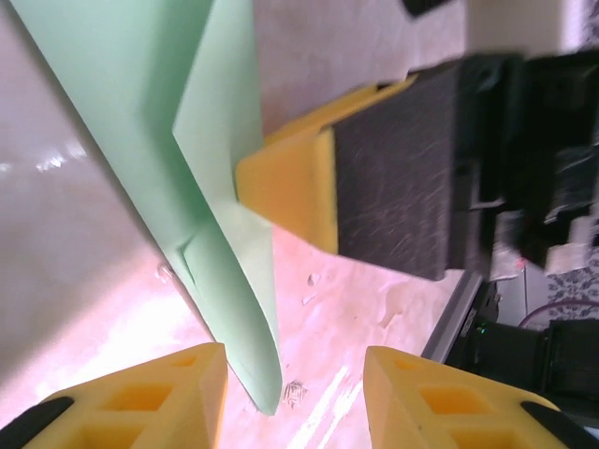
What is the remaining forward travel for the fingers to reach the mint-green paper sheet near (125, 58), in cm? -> Still 5.4 centimetres.
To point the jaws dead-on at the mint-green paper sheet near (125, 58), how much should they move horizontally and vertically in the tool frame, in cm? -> You'd move 5.3 centimetres left and 6.9 centimetres up.
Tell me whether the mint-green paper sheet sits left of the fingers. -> yes
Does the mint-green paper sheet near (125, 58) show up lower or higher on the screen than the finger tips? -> The mint-green paper sheet near (125, 58) is higher in the photo.
